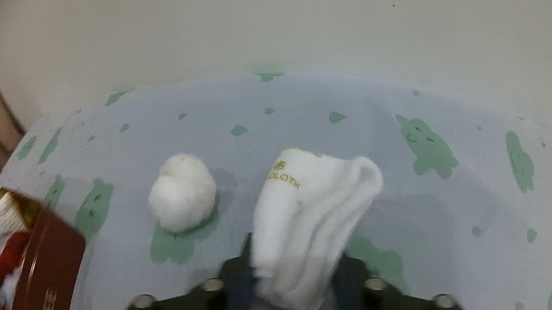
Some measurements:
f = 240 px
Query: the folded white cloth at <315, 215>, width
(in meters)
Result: ~0.043 m
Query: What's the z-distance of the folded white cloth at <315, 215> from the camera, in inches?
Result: ~4.0 in
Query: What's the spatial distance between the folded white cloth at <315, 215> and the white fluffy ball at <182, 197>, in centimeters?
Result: ~6.7 cm
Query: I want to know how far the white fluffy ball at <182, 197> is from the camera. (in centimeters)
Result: ~11.2 cm
